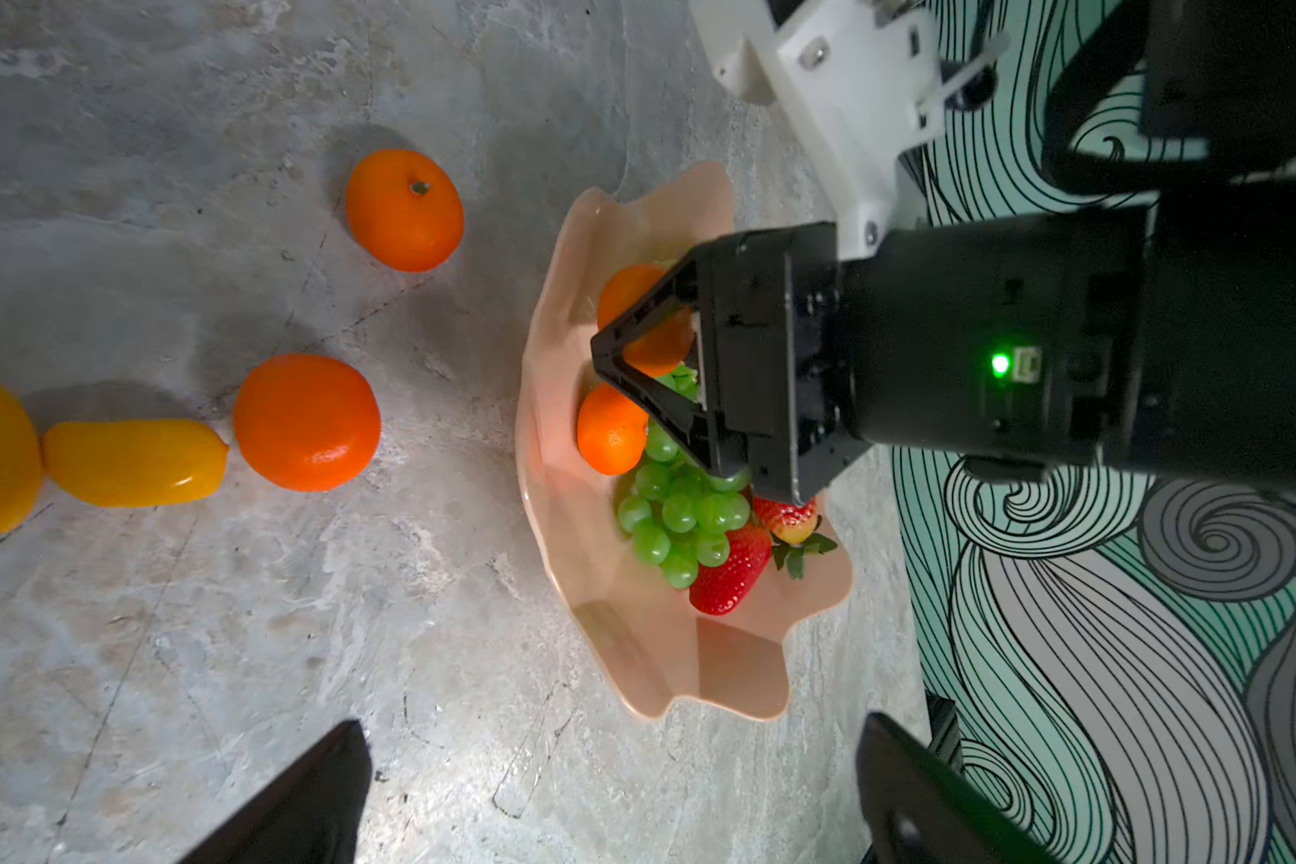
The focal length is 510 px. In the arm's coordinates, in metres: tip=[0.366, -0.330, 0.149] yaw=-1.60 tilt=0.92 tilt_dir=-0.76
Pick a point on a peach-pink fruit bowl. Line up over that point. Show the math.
Peach-pink fruit bowl: pixel (686, 666)
Going straight down, the gripper lands at: (382, 633)
Error right in the image ≈ 0.126 m
Error up in the image ≈ -0.023 m
Image right, in the arm's axes = (cos(yaw), sin(yaw)) = (cos(-1.60), sin(-1.60)) = (-0.029, -1.000)
Image up, in the arm's axes = (-sin(yaw), cos(yaw)) = (1.000, -0.029)
Move = error right × image right + error up × image up = 0.126 × (-0.029, -1.000) + (-0.023) × (1.000, -0.029) = (-0.027, -0.125) m
Target = tip + move = (0.366, -0.330) + (-0.027, -0.125) = (0.339, -0.455) m
Distance to move = √((-0.027)² + (-0.125)²) = 0.128 m
Lined up already (within 0.02 m)? 0.128 ≥ 0.02, so no
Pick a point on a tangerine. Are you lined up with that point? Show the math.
Tangerine: pixel (610, 441)
Going straight down, the gripper lands at: (382, 633)
Error right in the image ≈ 0.085 m
Error up in the image ≈ 0.075 m
Image right, in the arm's axes = (cos(yaw), sin(yaw)) = (cos(-1.60), sin(-1.60)) = (-0.029, -1.000)
Image up, in the arm's axes = (-sin(yaw), cos(yaw)) = (1.000, -0.029)
Move = error right × image right + error up × image up = 0.085 × (-0.029, -1.000) + 0.075 × (1.000, -0.029) = (0.073, -0.087) m
Target = tip + move = (0.366, -0.330) + (0.073, -0.087) = (0.439, -0.417) m
Distance to move = √(0.073² + (-0.087)²) = 0.114 m
Lined up (within 0.02 m)? 0.114 ≥ 0.02, so no
